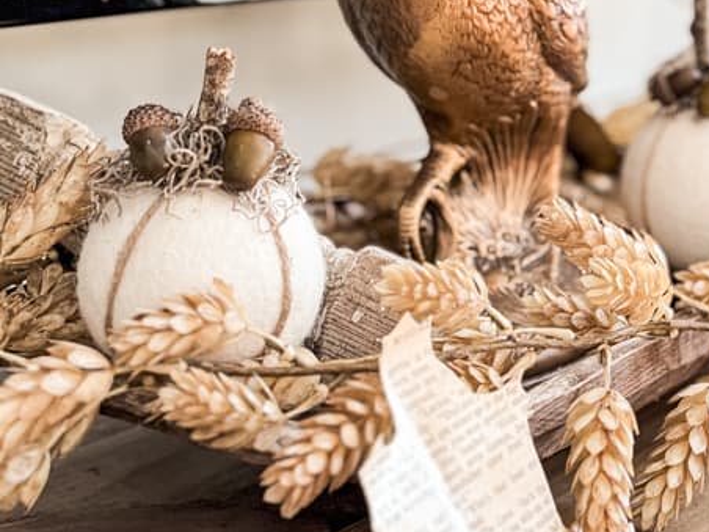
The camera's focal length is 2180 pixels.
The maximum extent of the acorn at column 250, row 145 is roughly 0.030 m.
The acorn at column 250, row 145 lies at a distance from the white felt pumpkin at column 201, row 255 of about 0.039 m.
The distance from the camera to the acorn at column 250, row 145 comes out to 0.724 m.
